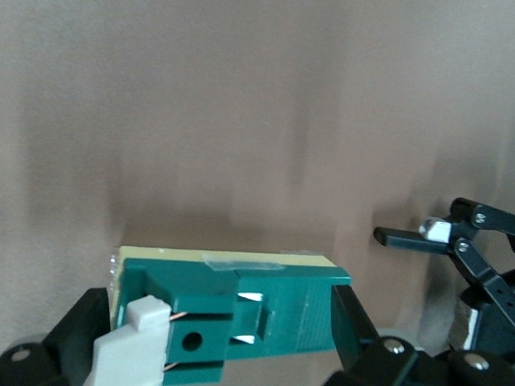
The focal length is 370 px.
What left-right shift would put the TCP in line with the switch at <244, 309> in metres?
0.010 m right
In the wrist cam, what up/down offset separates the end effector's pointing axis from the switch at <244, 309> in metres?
0.013 m down
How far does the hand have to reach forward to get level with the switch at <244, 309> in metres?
approximately 0.008 m
